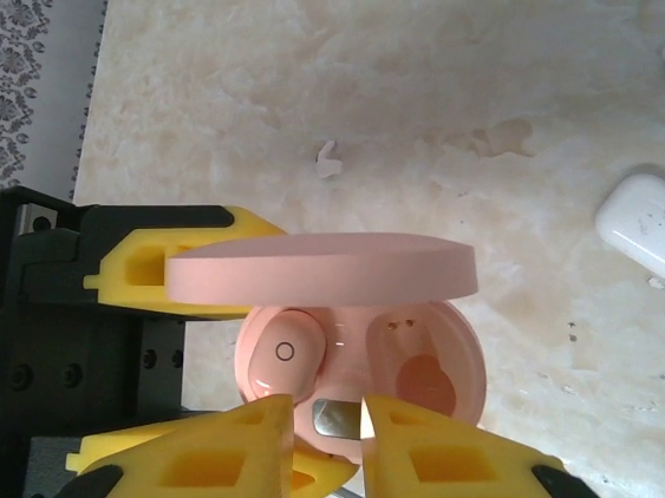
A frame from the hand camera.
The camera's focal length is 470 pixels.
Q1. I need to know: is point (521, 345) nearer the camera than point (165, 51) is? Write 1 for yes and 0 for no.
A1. 1

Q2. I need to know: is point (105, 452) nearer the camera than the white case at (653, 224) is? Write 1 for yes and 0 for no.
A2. 1

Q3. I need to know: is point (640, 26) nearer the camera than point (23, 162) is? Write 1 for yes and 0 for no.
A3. 1

